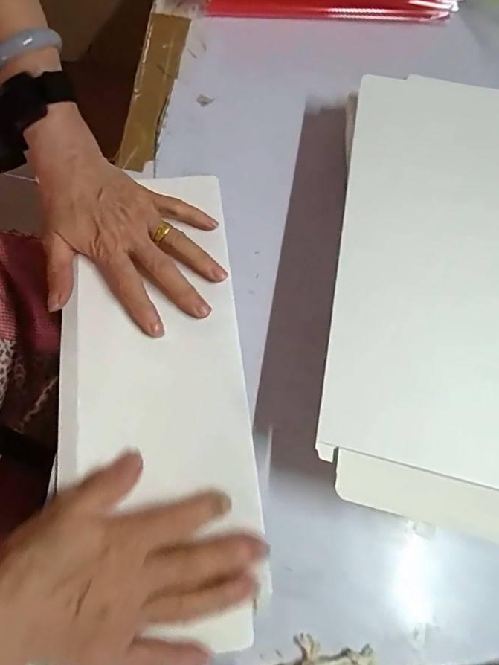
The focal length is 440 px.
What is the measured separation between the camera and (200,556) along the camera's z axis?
29.9 cm

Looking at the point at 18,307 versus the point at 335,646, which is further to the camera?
the point at 18,307

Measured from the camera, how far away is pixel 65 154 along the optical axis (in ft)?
1.004

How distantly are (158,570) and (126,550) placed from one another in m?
0.023

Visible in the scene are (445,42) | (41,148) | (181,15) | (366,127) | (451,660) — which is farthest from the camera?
(445,42)

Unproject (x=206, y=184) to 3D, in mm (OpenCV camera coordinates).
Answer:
(-40, -133, 369)

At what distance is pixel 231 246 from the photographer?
0.372m

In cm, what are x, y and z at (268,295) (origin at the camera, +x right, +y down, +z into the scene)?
(1.1, -3.5, 37.2)

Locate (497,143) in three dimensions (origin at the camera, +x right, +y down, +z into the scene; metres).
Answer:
(0.199, -0.161, 0.383)

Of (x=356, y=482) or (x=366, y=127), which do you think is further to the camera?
(x=366, y=127)

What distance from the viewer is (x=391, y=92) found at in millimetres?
379

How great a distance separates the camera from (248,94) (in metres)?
0.402

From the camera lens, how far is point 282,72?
0.421 metres

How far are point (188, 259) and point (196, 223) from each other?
37 mm

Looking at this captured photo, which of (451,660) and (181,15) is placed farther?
(181,15)

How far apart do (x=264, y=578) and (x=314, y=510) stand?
0.055m

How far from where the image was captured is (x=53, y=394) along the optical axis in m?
0.428

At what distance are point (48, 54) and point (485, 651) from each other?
504mm

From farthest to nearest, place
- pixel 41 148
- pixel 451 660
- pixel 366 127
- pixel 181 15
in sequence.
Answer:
pixel 181 15 → pixel 366 127 → pixel 451 660 → pixel 41 148

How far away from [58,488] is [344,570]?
198mm

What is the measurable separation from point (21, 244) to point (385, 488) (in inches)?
15.17

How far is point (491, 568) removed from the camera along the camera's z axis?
1.163 ft

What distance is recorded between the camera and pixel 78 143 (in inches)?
12.30
